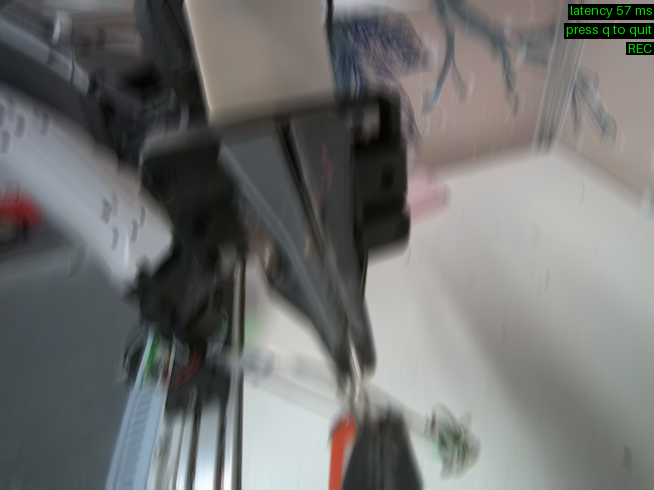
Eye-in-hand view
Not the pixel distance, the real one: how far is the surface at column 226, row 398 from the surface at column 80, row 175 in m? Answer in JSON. {"result_m": 0.274}
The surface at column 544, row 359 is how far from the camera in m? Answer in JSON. {"result_m": 0.377}
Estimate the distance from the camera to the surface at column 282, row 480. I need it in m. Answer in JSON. {"result_m": 0.362}
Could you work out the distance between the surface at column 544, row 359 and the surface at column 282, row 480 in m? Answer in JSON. {"result_m": 0.323}
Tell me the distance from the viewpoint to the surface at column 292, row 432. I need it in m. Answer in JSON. {"result_m": 0.394}
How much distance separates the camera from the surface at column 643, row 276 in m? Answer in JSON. {"result_m": 0.424}
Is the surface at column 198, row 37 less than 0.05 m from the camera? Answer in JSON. {"result": false}
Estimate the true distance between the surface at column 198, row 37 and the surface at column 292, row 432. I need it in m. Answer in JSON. {"result_m": 0.378}
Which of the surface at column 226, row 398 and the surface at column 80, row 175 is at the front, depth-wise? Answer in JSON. {"result": "surface at column 80, row 175"}
